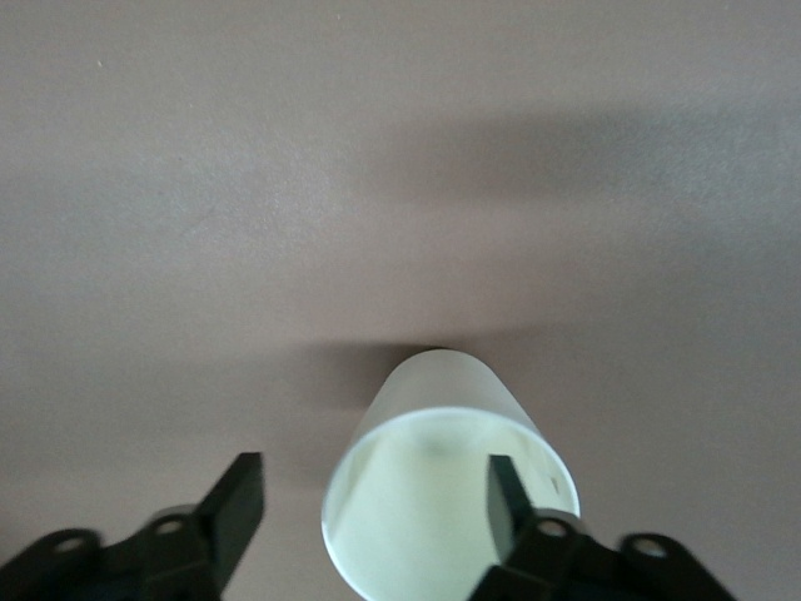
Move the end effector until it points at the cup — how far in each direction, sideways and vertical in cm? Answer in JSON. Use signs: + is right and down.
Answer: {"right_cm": 1.1, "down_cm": 2.2}
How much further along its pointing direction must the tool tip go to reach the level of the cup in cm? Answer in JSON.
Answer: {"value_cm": 1.0}
